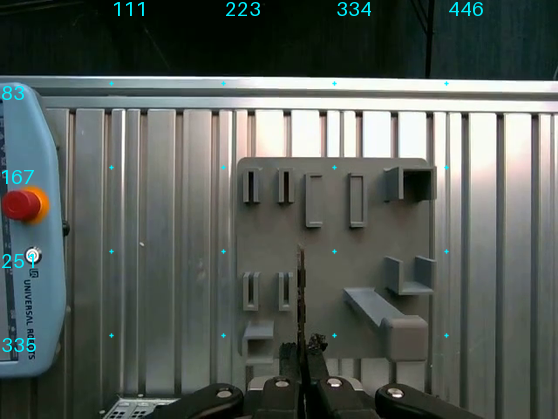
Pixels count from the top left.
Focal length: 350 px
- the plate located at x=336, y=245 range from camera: 15 inches
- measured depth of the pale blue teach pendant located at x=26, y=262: 13 inches
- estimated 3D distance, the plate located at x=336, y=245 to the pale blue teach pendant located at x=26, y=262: 12 inches
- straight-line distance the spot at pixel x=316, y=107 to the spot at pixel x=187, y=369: 13 inches
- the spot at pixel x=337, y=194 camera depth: 15 inches
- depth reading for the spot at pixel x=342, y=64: 46 inches
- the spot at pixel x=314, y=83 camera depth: 15 inches
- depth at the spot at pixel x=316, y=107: 15 inches
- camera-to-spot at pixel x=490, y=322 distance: 15 inches
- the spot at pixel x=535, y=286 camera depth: 15 inches
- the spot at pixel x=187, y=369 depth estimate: 15 inches
